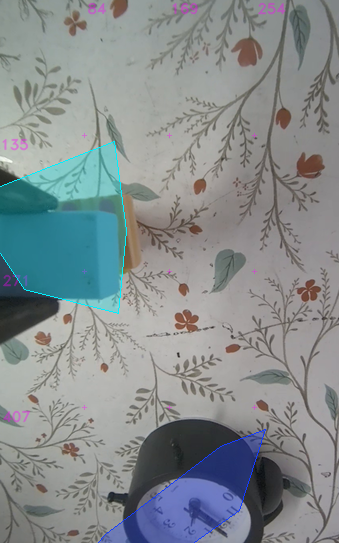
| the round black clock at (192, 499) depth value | 19.4 cm |
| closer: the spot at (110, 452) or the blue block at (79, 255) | The blue block at (79, 255) |
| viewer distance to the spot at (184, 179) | 17.2 cm |
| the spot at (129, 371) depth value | 21.0 cm |
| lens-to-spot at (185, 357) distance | 20.1 cm |
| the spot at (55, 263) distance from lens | 9.1 cm |
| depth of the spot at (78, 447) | 23.3 cm |
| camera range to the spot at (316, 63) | 14.5 cm |
